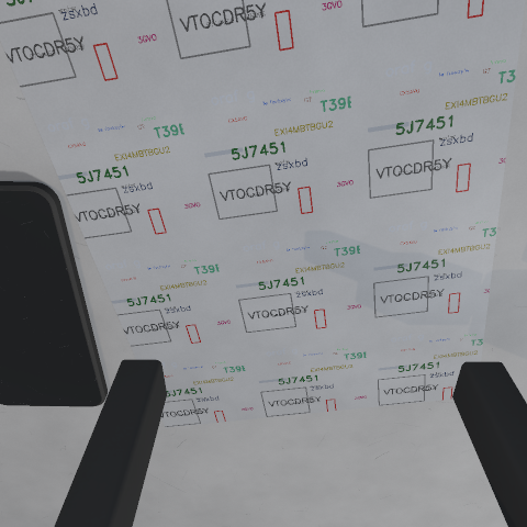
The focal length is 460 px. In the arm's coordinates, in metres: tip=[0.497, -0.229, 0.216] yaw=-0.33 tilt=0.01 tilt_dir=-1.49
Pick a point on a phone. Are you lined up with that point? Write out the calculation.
Phone: at (11, 288)
Where the gripper would land: (293, 200)
Gap right in the image ≈ -0.150 m
Gap up in the image ≈ -0.047 m
Image right, in the arm's axes = (cos(yaw), sin(yaw)) = (cos(-0.33), sin(-0.33)) = (0.946, -0.324)
Image up, in the arm's axes = (-sin(yaw), cos(yaw)) = (0.324, 0.946)
Move = gap right × image right + gap up × image up = -0.150 × (0.946, -0.324) + (-0.047) × (0.324, 0.946) = (-0.157, 0.004) m
New position = tip + move = (0.497, -0.229) + (-0.157, 0.004) = (0.340, -0.225) m
Distance to move = √((-0.157)² + 0.004²) = 0.157 m
Lined up (within 0.02 m)? 0.157 ≥ 0.02, so no
